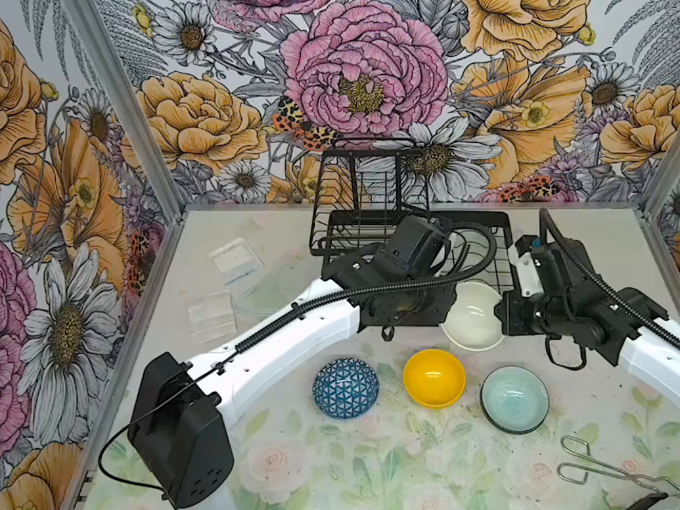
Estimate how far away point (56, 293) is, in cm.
84.0
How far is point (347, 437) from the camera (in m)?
0.880
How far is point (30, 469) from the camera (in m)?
0.780
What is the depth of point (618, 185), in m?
1.248
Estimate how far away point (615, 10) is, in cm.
92.0
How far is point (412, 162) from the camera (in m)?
1.178
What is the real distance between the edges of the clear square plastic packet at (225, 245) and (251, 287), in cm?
13.0
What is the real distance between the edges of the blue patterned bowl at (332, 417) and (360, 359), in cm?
11.2
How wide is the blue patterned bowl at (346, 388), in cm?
11.8
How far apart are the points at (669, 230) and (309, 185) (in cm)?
88.7
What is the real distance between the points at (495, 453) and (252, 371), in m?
0.547
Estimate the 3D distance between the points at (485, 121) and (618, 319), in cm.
65.5
